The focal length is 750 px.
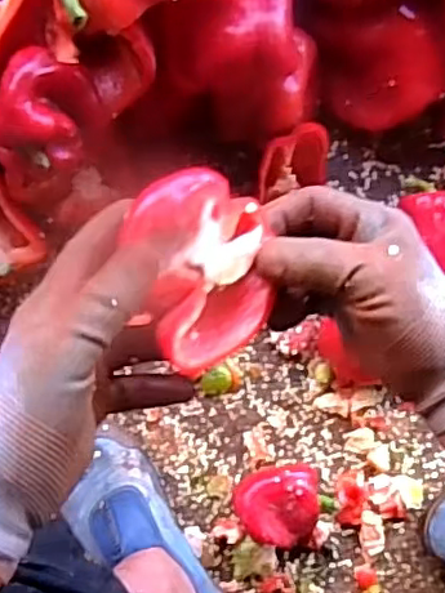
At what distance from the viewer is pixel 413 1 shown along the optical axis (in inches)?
26.46

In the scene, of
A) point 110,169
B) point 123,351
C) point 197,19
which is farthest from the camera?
point 110,169

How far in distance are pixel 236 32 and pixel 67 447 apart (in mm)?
346

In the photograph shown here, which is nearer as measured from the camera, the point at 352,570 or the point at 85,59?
the point at 85,59

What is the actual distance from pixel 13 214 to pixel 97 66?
0.452 ft

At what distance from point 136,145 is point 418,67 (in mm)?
245

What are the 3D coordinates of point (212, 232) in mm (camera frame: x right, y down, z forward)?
(-5, -30, 372)

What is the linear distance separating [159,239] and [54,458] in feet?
0.38

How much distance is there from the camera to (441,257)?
0.63 m

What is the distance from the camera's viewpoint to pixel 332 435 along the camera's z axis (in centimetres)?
68.9

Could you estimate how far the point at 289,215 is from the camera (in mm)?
401

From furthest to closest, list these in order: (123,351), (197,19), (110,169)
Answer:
(110,169) → (197,19) → (123,351)

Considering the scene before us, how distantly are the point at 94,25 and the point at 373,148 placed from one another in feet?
0.96

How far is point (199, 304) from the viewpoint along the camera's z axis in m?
0.37

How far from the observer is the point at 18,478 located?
11.68 inches

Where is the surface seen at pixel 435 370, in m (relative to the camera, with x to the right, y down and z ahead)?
(0.105, 0.038, 0.377)

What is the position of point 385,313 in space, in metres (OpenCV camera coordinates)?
(0.078, 0.009, 0.368)

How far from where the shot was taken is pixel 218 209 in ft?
1.23

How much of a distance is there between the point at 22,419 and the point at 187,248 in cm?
11.7

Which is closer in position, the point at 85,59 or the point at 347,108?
the point at 85,59

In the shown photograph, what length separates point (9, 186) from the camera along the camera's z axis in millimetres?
607

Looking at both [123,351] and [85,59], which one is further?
[85,59]

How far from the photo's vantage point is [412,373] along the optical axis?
38.5cm
